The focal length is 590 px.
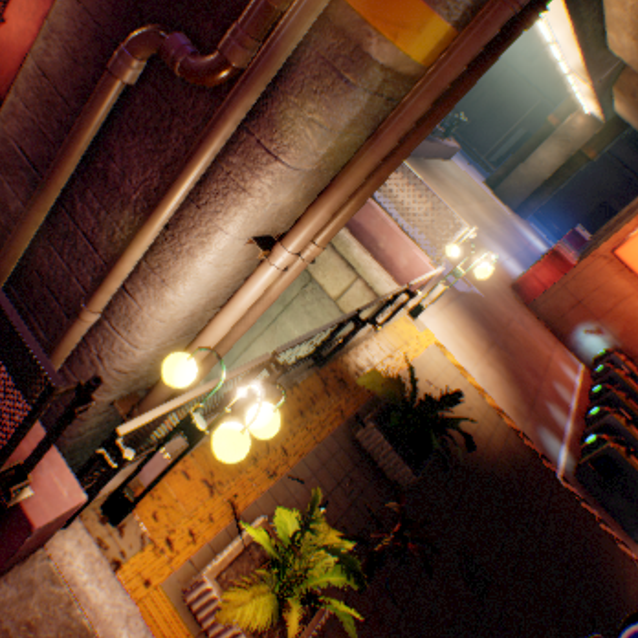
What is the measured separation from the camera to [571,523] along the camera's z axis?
11794mm

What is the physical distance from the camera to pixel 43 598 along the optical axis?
186 inches

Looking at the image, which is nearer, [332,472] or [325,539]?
[325,539]

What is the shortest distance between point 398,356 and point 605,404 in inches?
294

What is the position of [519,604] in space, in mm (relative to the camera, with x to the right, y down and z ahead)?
(2753, 3894, 9013)

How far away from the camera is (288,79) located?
421cm

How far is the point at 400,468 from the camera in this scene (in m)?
8.58

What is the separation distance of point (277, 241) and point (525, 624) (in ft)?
22.3

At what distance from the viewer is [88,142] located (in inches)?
192

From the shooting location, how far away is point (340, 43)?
157 inches

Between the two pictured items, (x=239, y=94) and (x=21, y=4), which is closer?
(x=239, y=94)

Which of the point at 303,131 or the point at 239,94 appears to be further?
the point at 303,131

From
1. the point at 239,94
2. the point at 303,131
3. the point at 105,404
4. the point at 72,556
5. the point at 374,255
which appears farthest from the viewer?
the point at 374,255

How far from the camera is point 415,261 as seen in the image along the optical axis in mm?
13678

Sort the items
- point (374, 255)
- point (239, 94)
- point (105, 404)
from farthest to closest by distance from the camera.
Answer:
point (374, 255) > point (105, 404) > point (239, 94)

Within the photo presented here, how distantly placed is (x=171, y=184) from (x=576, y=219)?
42559 millimetres

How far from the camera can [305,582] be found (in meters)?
5.67

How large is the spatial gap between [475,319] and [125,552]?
12.4 meters

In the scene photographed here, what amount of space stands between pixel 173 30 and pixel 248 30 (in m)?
0.80

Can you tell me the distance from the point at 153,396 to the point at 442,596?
181 inches

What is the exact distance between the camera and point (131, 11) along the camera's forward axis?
15.4 ft

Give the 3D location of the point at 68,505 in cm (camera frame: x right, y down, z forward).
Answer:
(-187, 135, 442)

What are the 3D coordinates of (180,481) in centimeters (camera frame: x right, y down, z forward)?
(-147, 165, 631)
